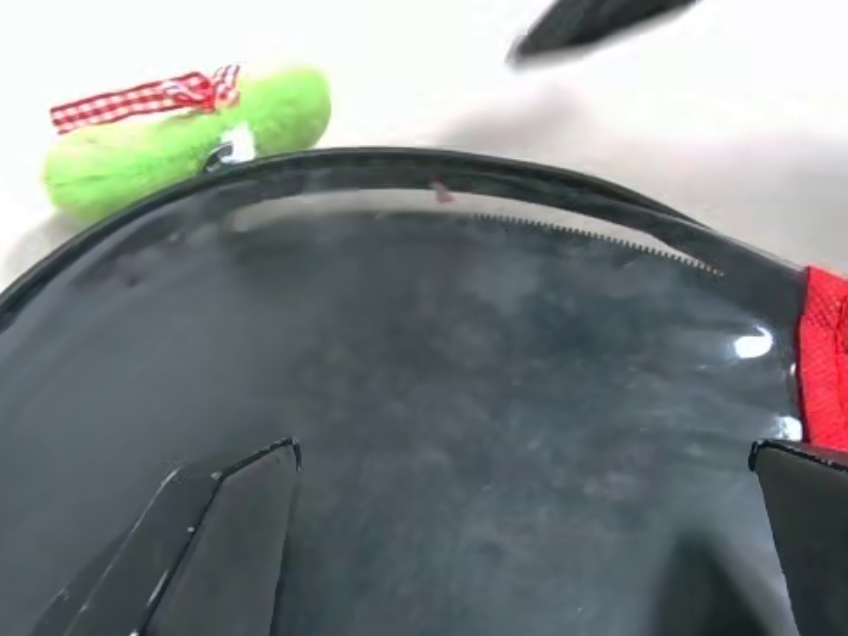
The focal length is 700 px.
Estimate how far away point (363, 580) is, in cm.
10.5
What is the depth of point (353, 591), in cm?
10.4
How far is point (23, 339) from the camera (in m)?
0.126
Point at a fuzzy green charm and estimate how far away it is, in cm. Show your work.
Location: (104, 167)
Edges: (46, 189), (328, 91)
Apparent span = sqrt((328 - 46)^2 + (189 - 91)^2) = 299 px
Real span: about 8.0 cm
Distance = focal length * real span / apparent span = 700 * 8.0 / 299 = 18.7 cm
